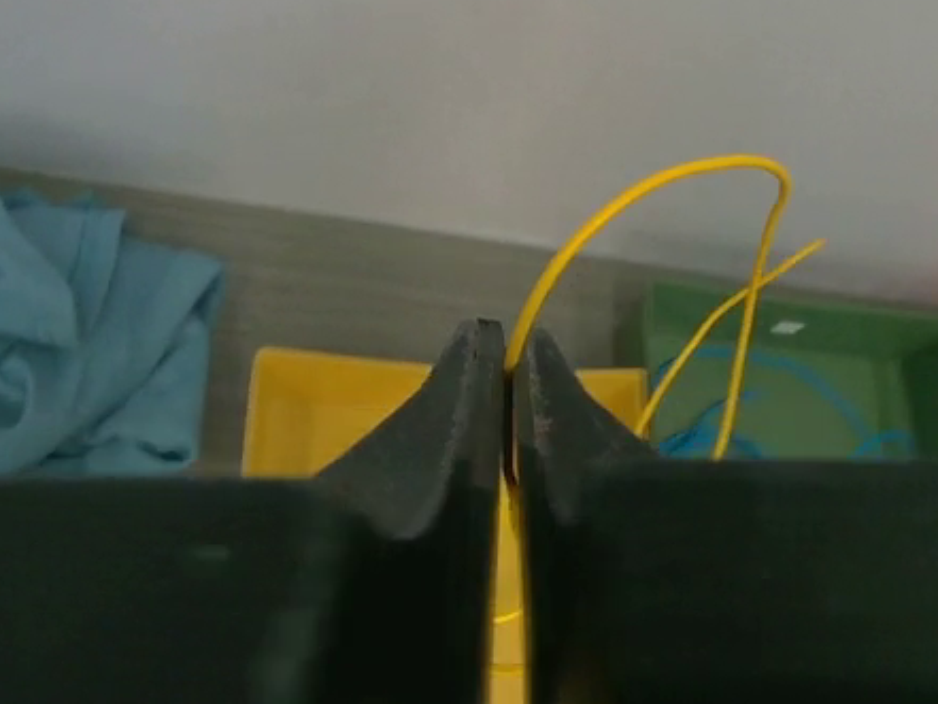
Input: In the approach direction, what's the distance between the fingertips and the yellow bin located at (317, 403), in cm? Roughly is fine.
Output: To be level with the yellow bin located at (317, 403), the gripper must still advance 13 cm.
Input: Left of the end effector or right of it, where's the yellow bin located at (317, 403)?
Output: Relative to the end effector, the yellow bin located at (317, 403) falls on the left.
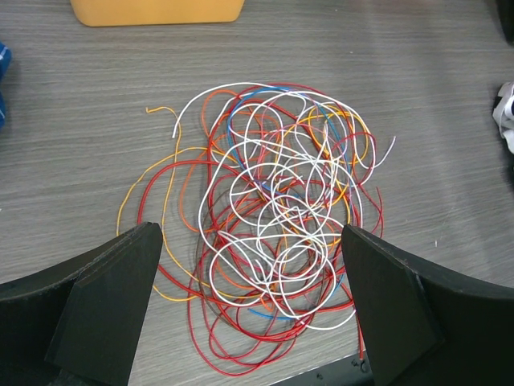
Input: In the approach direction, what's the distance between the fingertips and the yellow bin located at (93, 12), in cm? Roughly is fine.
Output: To be level with the yellow bin located at (93, 12), the gripper must still advance 25 cm.
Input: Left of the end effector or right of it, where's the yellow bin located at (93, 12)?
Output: Relative to the end effector, the yellow bin located at (93, 12) falls on the left.
